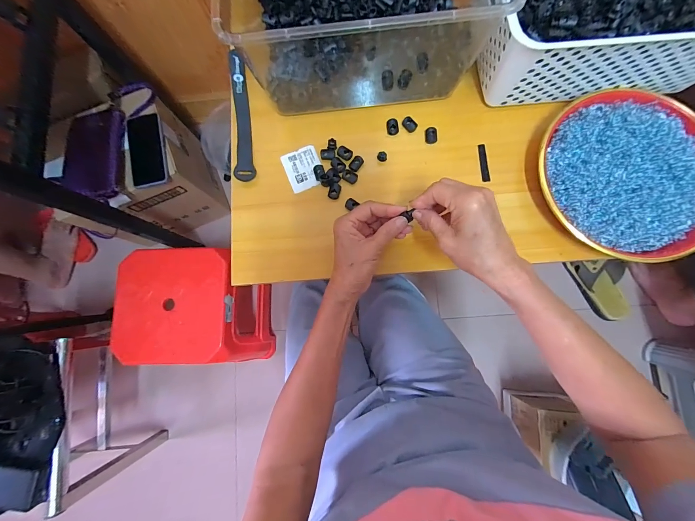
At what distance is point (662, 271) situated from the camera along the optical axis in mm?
794

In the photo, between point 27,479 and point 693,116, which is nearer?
point 693,116

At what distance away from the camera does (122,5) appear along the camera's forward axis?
60.1 centimetres

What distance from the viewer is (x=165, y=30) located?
67.4 centimetres

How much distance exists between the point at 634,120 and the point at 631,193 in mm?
93

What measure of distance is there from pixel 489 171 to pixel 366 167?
16.6cm

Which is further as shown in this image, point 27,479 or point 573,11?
point 27,479

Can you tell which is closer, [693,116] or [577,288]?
[693,116]

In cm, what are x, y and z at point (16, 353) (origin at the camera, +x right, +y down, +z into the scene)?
(-60.1, 16.9, 53.6)

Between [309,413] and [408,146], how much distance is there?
355 millimetres

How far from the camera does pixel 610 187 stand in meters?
0.37

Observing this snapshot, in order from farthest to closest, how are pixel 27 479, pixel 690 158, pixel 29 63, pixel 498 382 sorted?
1. pixel 498 382
2. pixel 27 479
3. pixel 29 63
4. pixel 690 158

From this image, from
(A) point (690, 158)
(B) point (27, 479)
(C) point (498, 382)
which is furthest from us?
(C) point (498, 382)

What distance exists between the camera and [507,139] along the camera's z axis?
0.40m

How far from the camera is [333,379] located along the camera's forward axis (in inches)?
13.43

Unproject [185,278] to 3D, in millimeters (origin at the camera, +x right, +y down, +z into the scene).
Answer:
(-360, 41, 654)

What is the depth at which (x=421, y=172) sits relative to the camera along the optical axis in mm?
402

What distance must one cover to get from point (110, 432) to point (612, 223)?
3.949 feet

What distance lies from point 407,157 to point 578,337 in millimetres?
281

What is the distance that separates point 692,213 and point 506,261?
11.34 inches

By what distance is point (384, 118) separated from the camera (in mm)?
417

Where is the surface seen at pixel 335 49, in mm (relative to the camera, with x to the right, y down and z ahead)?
(-16, -295, 413)

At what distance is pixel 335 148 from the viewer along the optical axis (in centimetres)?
40.6
